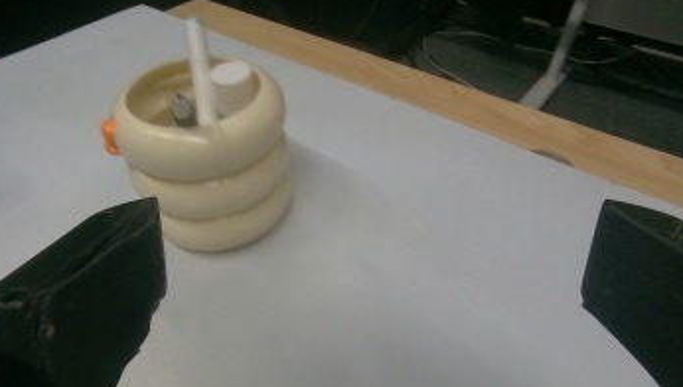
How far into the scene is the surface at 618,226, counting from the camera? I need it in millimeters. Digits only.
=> 79
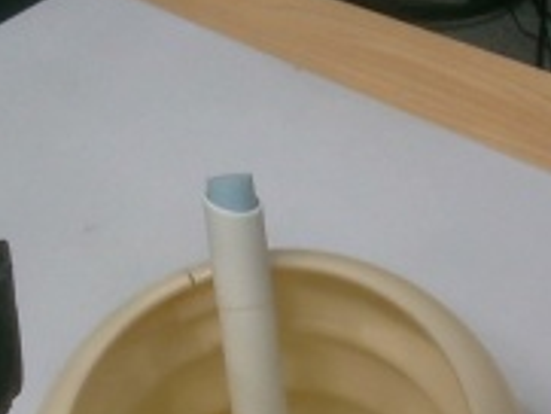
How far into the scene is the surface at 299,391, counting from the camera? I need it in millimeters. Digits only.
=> 199
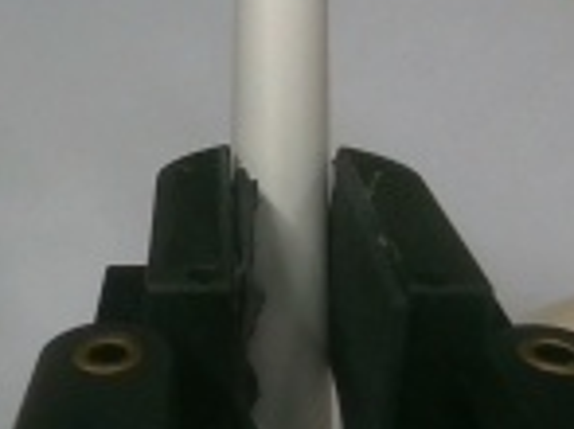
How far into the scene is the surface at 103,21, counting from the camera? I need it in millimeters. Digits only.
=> 354
